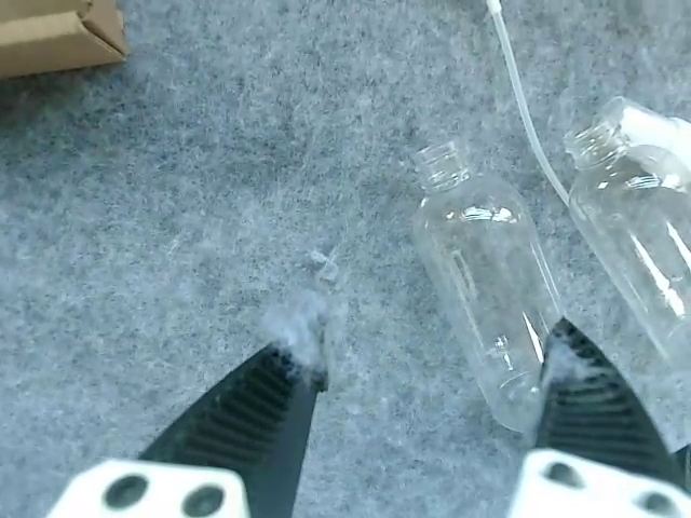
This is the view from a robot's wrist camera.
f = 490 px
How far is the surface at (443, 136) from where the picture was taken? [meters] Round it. Roughly 0.19 meters from the viewpoint.
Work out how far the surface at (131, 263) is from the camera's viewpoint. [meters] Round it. 0.18 meters.
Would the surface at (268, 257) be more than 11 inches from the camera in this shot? no
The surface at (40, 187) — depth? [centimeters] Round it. Depth: 17 centimeters.
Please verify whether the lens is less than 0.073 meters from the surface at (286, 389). no
